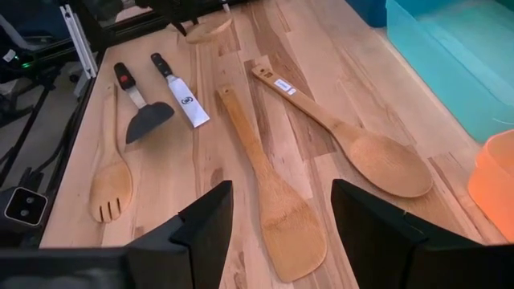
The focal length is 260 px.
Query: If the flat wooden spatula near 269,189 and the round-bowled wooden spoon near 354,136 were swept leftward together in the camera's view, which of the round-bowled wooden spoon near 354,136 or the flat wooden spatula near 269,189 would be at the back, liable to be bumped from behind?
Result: the round-bowled wooden spoon
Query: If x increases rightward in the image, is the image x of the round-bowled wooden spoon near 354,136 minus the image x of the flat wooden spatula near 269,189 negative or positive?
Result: positive
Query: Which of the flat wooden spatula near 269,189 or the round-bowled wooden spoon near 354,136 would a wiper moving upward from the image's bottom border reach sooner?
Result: the flat wooden spatula
